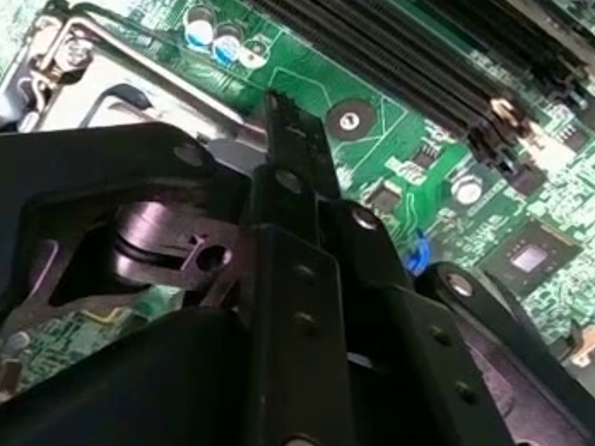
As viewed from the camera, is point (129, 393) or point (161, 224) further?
point (161, 224)

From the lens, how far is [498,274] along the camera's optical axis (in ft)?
0.668

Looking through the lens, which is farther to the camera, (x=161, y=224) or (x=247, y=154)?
(x=247, y=154)

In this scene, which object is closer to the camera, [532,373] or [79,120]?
[532,373]

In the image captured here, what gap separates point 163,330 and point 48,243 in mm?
23

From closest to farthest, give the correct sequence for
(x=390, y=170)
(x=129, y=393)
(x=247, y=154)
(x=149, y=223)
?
1. (x=129, y=393)
2. (x=149, y=223)
3. (x=247, y=154)
4. (x=390, y=170)

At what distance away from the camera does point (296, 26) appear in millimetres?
147

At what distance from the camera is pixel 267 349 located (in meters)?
0.078

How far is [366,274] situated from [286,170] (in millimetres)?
27

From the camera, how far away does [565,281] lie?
0.686ft

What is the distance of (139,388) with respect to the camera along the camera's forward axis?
0.241 feet

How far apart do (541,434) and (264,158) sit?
6.9cm

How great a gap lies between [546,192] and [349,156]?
0.182 ft

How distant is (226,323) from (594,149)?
0.129 m

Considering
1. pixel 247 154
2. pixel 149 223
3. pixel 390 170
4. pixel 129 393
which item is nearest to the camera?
pixel 129 393

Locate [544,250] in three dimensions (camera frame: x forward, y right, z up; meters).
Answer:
(0.200, 0.070, -0.008)

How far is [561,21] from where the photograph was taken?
5.38 inches

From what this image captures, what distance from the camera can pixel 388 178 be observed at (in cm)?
18.0

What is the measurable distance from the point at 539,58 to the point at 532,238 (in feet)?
0.193

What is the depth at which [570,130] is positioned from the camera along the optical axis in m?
0.174

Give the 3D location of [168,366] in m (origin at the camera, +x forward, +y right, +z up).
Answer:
(0.079, -0.015, -0.017)

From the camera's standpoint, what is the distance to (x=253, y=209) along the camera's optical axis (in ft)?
0.366

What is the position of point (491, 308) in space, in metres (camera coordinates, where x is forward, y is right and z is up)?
(0.126, 0.035, -0.015)
